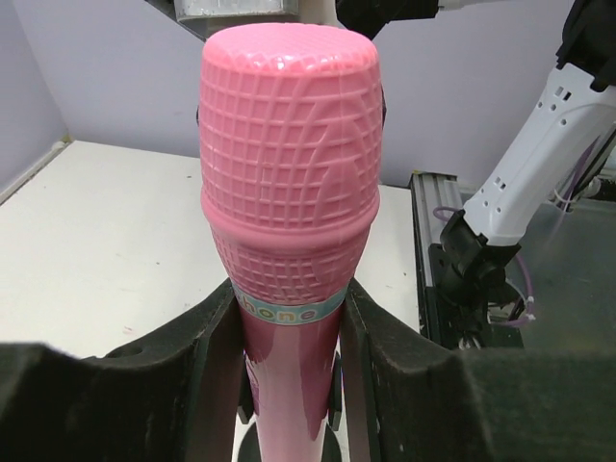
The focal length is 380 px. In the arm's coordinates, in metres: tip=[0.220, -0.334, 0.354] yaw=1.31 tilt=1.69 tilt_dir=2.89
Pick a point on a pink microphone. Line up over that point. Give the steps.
Pink microphone: at (292, 115)
Spot straight below the gripper: below the image
Offset right in the image ≈ -0.001 m
Offset up in the image ≈ -0.031 m (measured parallel to the ground, though from here the point appears above the landing spot)
Image right, in the arm's axes = (cos(yaw), sin(yaw)) = (cos(1.31), sin(1.31)) = (0.258, 0.966)
Image up, in the arm's axes = (-sin(yaw), cos(yaw)) = (-0.966, 0.258)
Move = offset right × image right + offset up × image up = -0.001 × (0.258, 0.966) + (-0.031) × (-0.966, 0.258) = (0.030, -0.009) m
Target = tip + move = (0.220, -0.334) + (0.030, -0.009) = (0.250, -0.343) m
Length of the move = √(0.030² + (-0.009)²) = 0.031 m
Lined up before moving (within 0.02 m)? 0.031 ≥ 0.02, so no
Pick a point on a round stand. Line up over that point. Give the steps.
Round stand: at (248, 445)
Spot straight below the gripper: below the image
Offset right in the image ≈ -0.042 m
Offset up in the image ≈ 0.042 m
Image right, in the arm's axes = (cos(yaw), sin(yaw)) = (cos(1.31), sin(1.31)) = (0.258, 0.966)
Image up, in the arm's axes = (-sin(yaw), cos(yaw)) = (-0.966, 0.258)
Move = offset right × image right + offset up × image up = -0.042 × (0.258, 0.966) + 0.042 × (-0.966, 0.258) = (-0.051, -0.030) m
Target = tip + move = (0.220, -0.334) + (-0.051, -0.030) = (0.169, -0.364) m
Length of the move = √((-0.051)² + (-0.030)²) = 0.059 m
Lined up before moving (within 0.02 m)? 0.059 ≥ 0.02, so no
